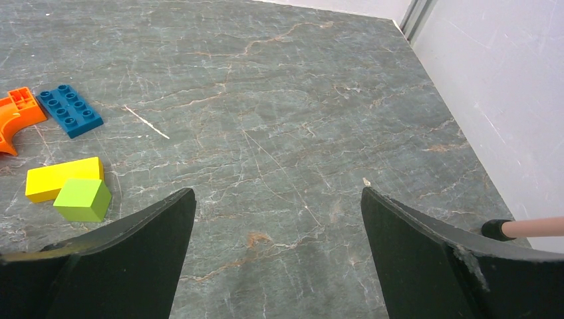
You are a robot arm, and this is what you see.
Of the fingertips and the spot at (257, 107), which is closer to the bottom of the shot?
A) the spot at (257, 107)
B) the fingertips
B
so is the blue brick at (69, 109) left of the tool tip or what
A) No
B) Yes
B
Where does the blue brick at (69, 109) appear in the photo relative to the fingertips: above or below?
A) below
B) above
B
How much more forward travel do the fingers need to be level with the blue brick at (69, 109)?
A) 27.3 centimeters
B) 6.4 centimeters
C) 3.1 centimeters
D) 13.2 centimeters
D
